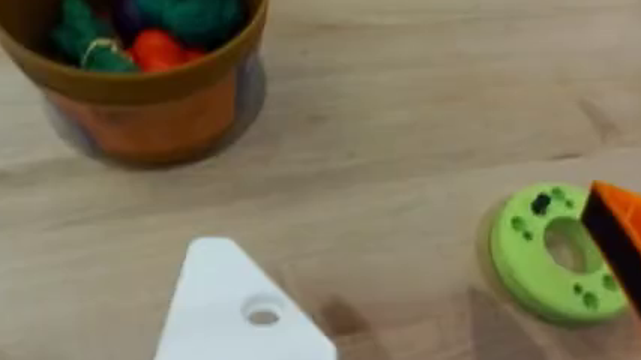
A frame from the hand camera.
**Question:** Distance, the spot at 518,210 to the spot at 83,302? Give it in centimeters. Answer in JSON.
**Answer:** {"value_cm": 25.4}

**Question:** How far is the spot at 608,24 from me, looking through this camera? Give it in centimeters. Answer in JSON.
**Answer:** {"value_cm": 46.1}

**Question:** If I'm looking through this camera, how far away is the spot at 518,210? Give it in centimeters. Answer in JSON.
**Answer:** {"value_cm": 33.1}

